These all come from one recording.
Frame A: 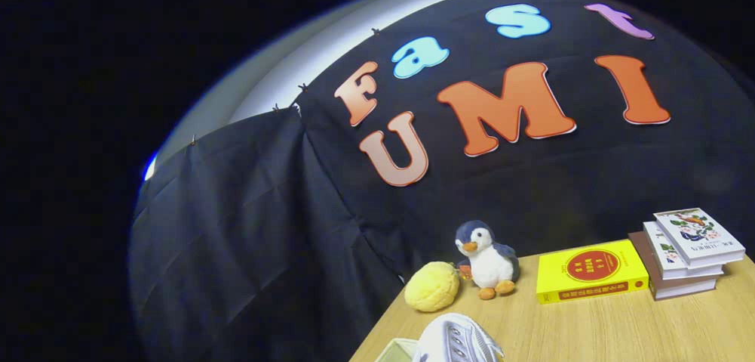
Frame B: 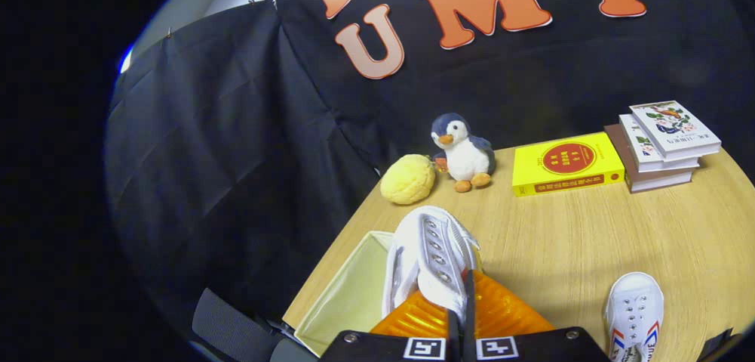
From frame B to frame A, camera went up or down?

up

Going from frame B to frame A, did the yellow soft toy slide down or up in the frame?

down

